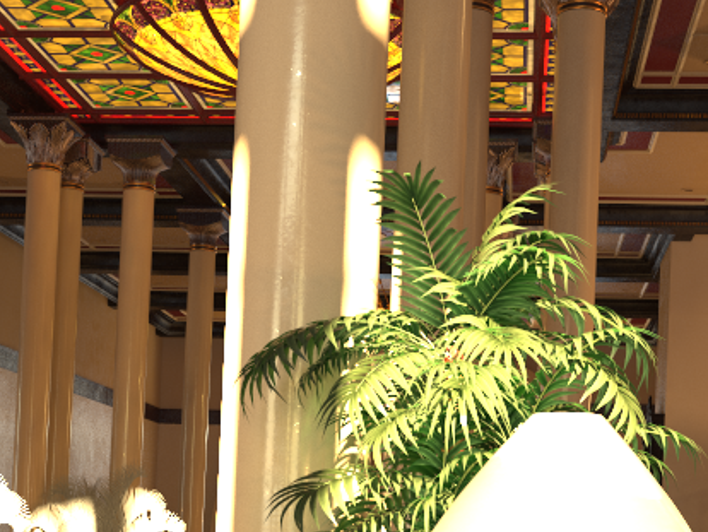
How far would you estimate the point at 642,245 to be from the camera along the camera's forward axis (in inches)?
922

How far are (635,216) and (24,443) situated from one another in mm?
9155

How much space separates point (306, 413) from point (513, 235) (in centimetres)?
1993

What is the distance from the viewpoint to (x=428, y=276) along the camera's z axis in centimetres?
303

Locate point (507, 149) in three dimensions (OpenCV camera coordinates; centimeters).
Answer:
(168, -125, 1673)

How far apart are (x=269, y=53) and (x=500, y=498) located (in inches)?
67.4

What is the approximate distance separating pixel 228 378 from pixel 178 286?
83.2 feet

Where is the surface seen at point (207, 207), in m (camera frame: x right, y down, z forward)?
(-1.96, -0.74, 20.52)

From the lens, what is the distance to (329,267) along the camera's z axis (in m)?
3.37

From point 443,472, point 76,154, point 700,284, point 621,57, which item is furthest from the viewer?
point 700,284

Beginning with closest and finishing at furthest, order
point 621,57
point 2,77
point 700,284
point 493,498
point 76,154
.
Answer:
point 493,498 → point 621,57 → point 2,77 → point 76,154 → point 700,284

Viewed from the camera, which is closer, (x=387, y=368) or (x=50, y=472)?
(x=387, y=368)

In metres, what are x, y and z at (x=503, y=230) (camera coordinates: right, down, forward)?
(0.31, -0.07, 3.10)

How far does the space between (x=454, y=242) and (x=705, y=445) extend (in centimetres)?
1880

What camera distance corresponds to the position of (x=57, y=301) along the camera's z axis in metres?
17.1

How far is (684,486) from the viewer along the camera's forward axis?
68.6 ft

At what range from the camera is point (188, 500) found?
1995cm

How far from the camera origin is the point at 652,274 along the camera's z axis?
24.3m

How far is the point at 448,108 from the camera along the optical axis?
301 inches

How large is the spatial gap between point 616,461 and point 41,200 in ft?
49.0

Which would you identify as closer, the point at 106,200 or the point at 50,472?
the point at 50,472

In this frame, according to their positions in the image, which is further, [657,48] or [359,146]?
[657,48]

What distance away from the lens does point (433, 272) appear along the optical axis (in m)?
3.03
